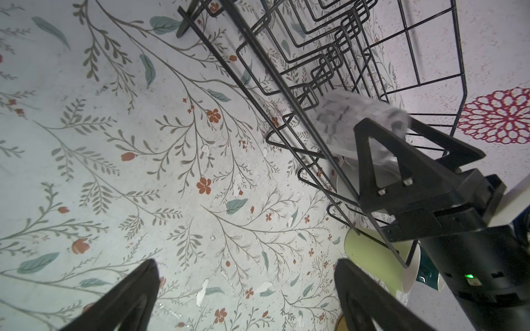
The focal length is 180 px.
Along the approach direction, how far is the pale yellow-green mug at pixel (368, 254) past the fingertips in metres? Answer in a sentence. Along where the gripper points, the separation between its tips and the pale yellow-green mug at pixel (368, 254) is 0.173 meters.
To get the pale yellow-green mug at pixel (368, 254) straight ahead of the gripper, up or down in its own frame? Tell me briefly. It's down in the gripper's frame.
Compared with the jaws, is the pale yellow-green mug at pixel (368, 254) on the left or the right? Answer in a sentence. With respect to the fingers, the pale yellow-green mug at pixel (368, 254) is located on the right.
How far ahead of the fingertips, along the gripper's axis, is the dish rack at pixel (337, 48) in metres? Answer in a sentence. The approach-axis offset between the TCP and the dish rack at pixel (337, 48) is 0.297 meters.
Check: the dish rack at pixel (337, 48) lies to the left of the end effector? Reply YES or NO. NO
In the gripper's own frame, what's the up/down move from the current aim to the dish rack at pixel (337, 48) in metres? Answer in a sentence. To line the gripper up with the dish rack at pixel (337, 48) in its own frame, it must move 0.110 meters up.
